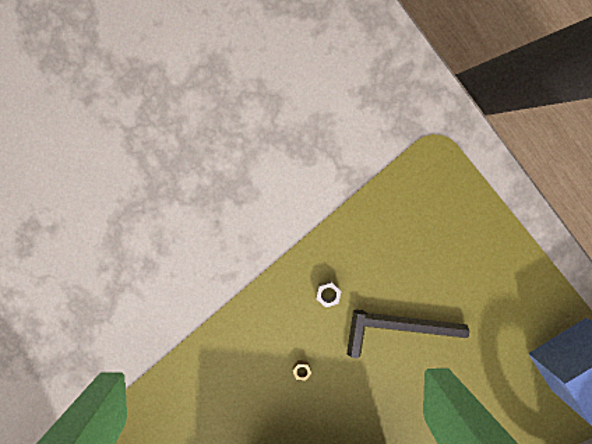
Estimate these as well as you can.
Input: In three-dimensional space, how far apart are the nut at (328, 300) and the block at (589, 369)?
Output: approximately 0.137 meters
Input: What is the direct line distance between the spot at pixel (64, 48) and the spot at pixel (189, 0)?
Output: approximately 0.071 meters
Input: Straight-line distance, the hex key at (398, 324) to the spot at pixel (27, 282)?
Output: approximately 0.215 meters
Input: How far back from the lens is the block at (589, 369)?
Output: approximately 0.223 meters
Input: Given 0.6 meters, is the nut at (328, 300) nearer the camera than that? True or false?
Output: true
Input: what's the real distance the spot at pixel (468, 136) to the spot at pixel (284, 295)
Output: approximately 0.137 meters
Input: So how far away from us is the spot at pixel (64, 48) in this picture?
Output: approximately 0.218 meters
